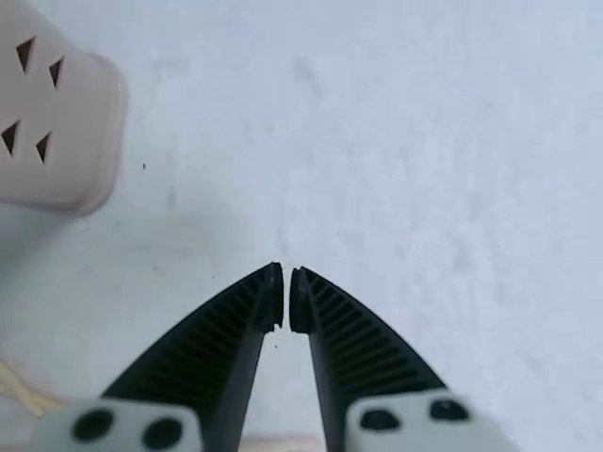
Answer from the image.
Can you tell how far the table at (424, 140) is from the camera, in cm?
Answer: 18.7 cm.
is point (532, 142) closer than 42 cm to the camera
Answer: Yep.
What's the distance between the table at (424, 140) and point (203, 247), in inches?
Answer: 4.3 in.
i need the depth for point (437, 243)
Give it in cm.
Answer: 18.5 cm.
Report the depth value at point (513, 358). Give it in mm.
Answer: 183 mm.
